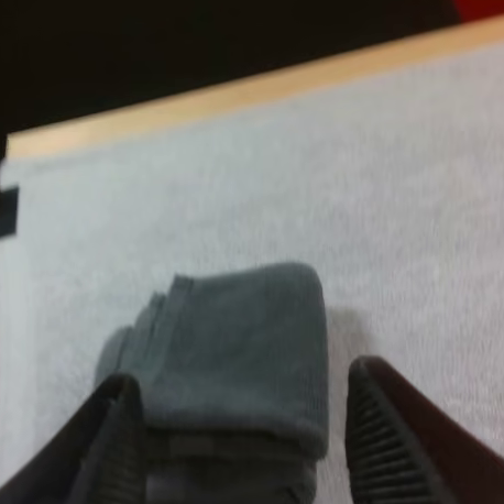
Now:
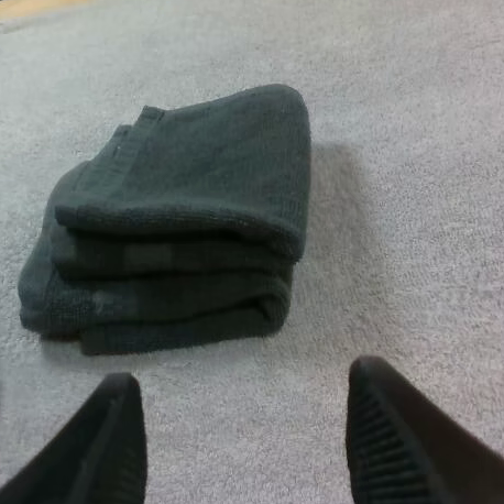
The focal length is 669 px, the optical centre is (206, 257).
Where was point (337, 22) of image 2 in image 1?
[341, 174]
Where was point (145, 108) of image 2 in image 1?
[176, 277]
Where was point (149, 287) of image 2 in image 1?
[193, 472]
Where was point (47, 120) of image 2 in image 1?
[84, 273]
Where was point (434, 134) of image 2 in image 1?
[434, 304]
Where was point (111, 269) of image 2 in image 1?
[160, 458]
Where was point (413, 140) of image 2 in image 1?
[416, 309]
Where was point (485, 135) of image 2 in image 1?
[480, 307]
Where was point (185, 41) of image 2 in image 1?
[204, 189]
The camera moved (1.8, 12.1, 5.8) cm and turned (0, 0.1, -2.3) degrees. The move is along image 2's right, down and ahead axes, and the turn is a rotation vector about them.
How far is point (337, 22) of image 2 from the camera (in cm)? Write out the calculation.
Same point in image 1: (341, 174)
Lens distortion: small
Without the rotation = (341, 174) rotated by (0, -0.1, 2.3) degrees = (343, 179)
Disparity in y = 179 - 22 = 157 px
Pixels from centre = 179 - 257 = -78 px
Depth = (focal length * move down - pixels from centre * move ahead) / disparity = (669 * 12.1 - (-78) * 5.8) / 157 = (8094.9 - (-452.4)) / 157 = 8547.3 / 157 = 54.4 cm
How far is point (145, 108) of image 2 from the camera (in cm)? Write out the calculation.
Same point in image 1: (176, 277)
Lens distortion: small
Without the rotation = (176, 277) rotated by (0, -0.1, 2.3) degrees = (174, 276)
Disparity in y = 276 - 108 = 168 px
Pixels from centre = 276 - 257 = 19 px
Depth = (focal length * move down - pixels from centre * move ahead) / disparity = (669 * 12.1 - 19 * 5.8) / 168 = (8094.9 - 110.2) / 168 = 7984.7 / 168 = 47.5 cm
